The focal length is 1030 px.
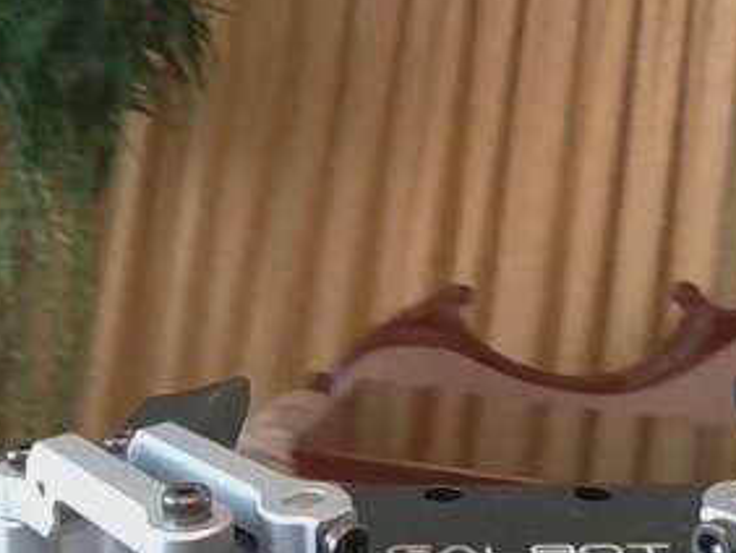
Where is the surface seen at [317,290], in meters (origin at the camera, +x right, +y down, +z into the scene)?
(-0.149, 0.037, 3.141)

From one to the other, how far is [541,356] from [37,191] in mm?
1463

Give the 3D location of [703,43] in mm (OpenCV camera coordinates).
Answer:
(1003, -696, 2956)

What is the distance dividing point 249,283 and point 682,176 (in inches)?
52.58

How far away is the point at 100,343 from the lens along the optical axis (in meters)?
3.163

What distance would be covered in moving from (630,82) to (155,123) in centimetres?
144.2

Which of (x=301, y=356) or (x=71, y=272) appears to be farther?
(x=301, y=356)

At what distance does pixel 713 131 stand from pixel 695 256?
0.374 metres

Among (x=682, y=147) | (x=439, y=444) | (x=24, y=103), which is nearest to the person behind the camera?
(x=439, y=444)

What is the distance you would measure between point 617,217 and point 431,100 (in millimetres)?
659

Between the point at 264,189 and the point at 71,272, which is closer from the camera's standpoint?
the point at 71,272

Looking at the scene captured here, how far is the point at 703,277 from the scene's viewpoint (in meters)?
2.886

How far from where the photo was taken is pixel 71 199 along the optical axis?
2539 millimetres

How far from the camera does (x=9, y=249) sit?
8.167ft

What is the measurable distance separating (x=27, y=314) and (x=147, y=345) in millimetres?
686

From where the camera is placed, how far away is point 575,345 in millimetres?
3053

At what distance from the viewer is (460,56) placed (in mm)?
3065

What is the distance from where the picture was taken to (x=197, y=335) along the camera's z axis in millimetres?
3181

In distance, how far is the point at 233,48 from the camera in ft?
10.268

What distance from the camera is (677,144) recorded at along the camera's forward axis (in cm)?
299.4

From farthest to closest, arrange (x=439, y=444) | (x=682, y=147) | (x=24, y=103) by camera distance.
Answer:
(x=682, y=147)
(x=24, y=103)
(x=439, y=444)

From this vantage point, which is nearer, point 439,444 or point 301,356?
point 439,444

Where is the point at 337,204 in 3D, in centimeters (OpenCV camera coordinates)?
(-8.7, -22.1, 312.3)
